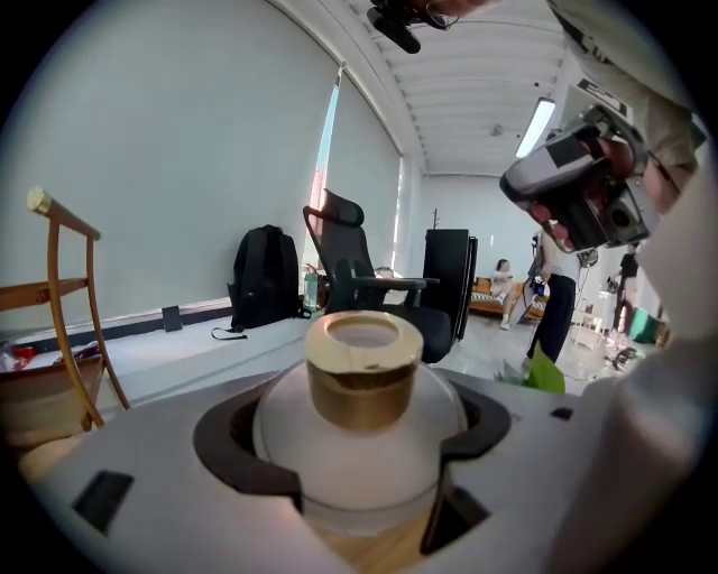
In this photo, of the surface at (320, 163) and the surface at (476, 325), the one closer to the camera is the surface at (320, 163).
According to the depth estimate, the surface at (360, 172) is 155 cm from the camera.
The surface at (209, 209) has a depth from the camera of 57 cm.
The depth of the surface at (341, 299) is 83 cm.
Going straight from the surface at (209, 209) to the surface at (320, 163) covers 87 cm.
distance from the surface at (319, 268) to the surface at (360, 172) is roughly 114 cm
